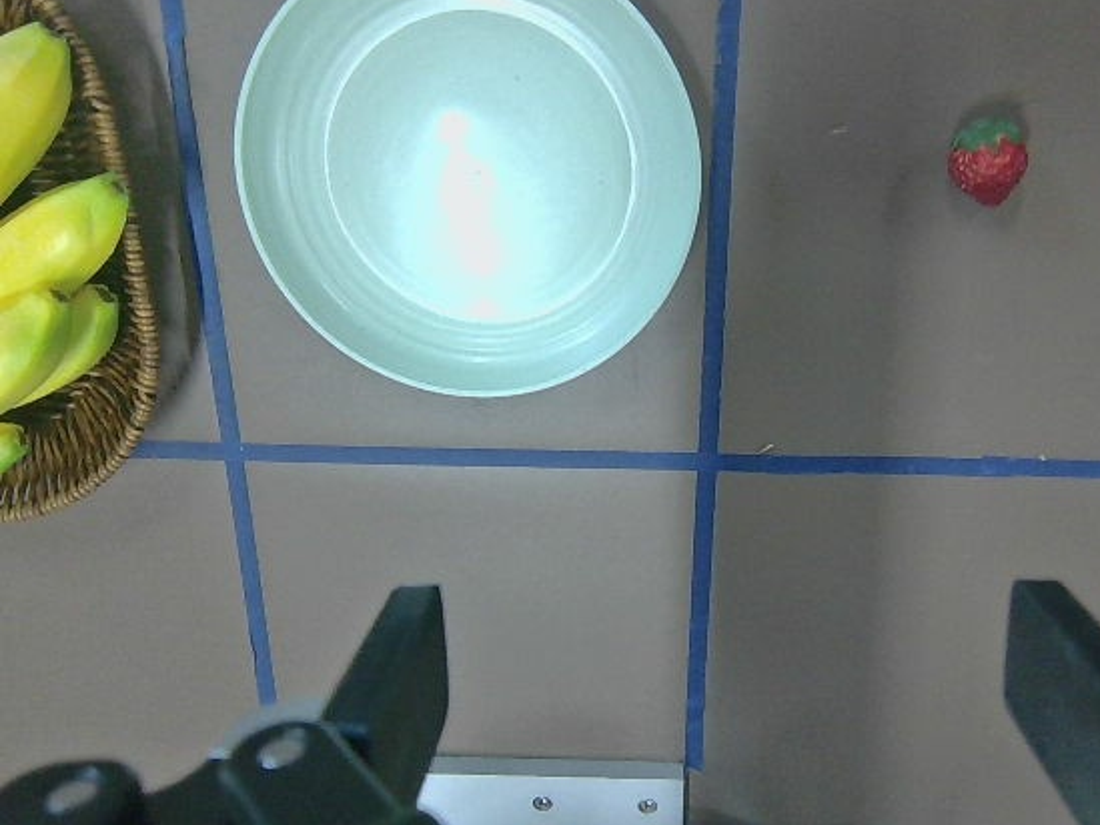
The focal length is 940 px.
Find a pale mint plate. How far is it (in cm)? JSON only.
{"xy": [469, 177], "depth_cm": 41.7}
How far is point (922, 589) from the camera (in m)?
0.497
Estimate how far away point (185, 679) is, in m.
0.524
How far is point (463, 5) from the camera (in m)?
0.389
